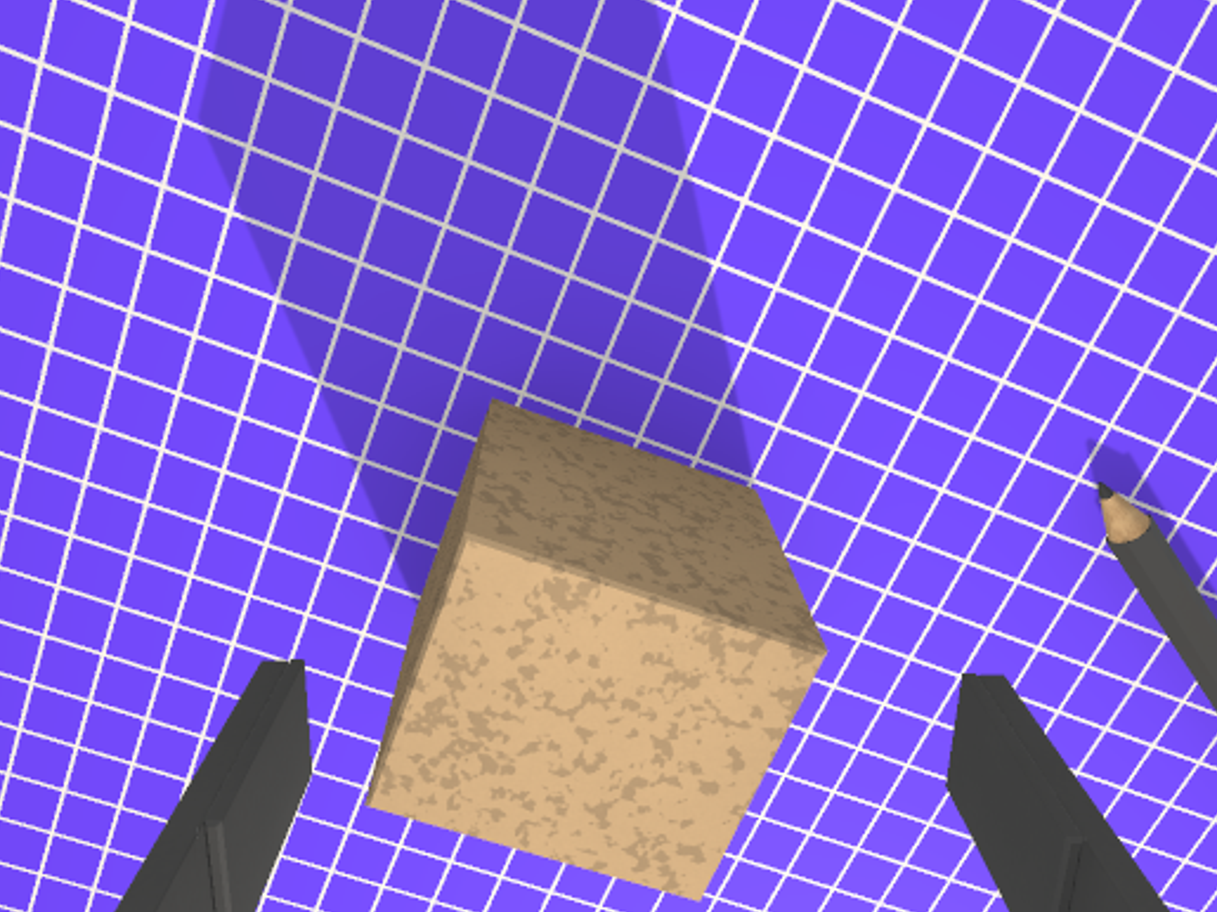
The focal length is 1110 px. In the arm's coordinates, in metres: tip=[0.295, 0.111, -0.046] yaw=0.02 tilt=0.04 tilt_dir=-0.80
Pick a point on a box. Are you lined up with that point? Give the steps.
Box: pixel (596, 658)
Spot straight below the gripper: (624, 658)
Gap right in the image ≈ -0.005 m
Gap up in the image ≈ 0.000 m
Image right, in the arm's axes = (cos(yaw), sin(yaw)) = (cos(0.02), sin(0.02)) = (1.000, 0.020)
Image up, in the arm's axes = (-sin(yaw), cos(yaw)) = (-0.020, 1.000)
Move = gap right × image right + gap up × image up = -0.005 × (1.000, 0.020) + 0.000 × (-0.020, 1.000) = (-0.005, 0.000) m
Target = tip + move = (0.295, 0.111) + (-0.005, 0.000) = (0.290, 0.111) m
Distance to move = √((-0.005)² + 0.000²) = 0.005 m
Lined up (within 0.02 m)? 0.005 < 0.02, so yes
